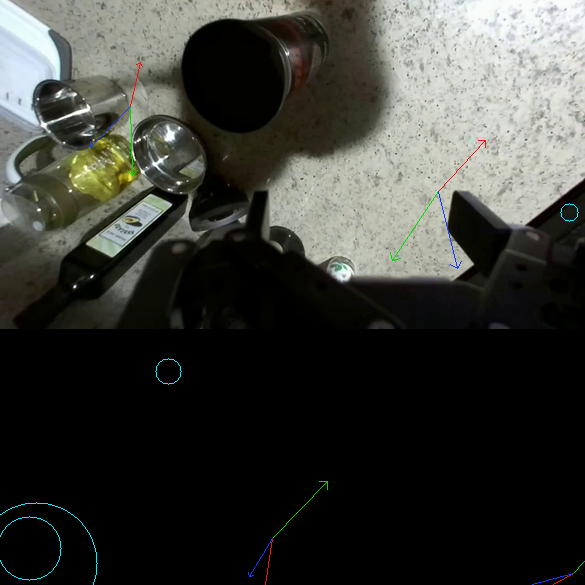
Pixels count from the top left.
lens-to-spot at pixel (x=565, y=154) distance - 397 mm
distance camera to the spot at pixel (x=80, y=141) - 496 mm
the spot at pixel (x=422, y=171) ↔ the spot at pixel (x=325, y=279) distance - 399 mm
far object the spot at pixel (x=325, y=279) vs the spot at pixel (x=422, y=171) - the spot at pixel (x=422, y=171)
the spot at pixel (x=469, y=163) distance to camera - 430 mm
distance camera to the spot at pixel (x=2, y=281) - 612 mm
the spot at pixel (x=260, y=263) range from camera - 94 mm
